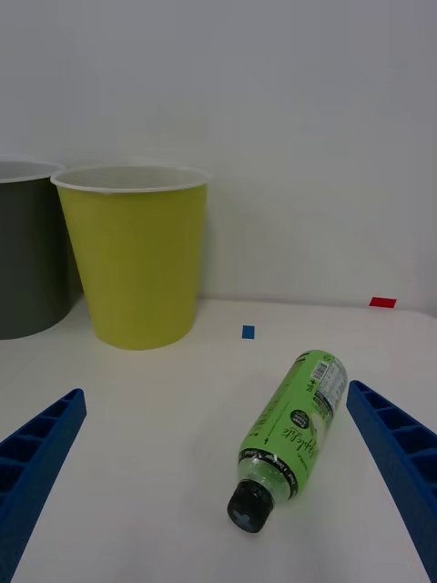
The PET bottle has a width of 6.1 cm.
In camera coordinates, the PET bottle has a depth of 31.1 cm.
